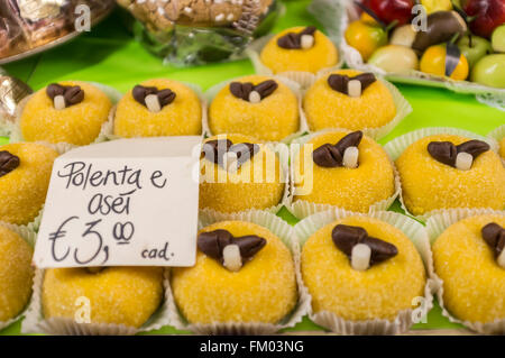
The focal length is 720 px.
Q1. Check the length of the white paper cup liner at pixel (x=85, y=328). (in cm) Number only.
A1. 7

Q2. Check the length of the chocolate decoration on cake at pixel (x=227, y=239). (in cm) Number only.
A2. 3

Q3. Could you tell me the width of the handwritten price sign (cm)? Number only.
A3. 9

